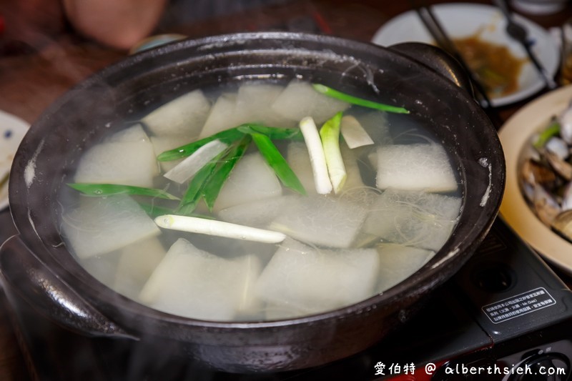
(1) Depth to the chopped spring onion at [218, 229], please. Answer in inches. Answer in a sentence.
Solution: The estimated depth of the chopped spring onion at [218, 229] from the camera is 17.6 inches.
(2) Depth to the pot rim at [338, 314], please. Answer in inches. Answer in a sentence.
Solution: The estimated depth of the pot rim at [338, 314] from the camera is 14.1 inches.
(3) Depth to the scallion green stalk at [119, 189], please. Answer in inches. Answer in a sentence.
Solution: The estimated depth of the scallion green stalk at [119, 189] from the camera is 18.2 inches.
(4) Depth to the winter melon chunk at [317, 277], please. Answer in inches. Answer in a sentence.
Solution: The estimated depth of the winter melon chunk at [317, 277] from the camera is 16.4 inches.
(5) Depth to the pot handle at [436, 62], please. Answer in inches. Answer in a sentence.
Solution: The estimated depth of the pot handle at [436, 62] from the camera is 19.1 inches.
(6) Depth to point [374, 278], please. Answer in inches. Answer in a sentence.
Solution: The estimated depth of point [374, 278] from the camera is 16.5 inches.
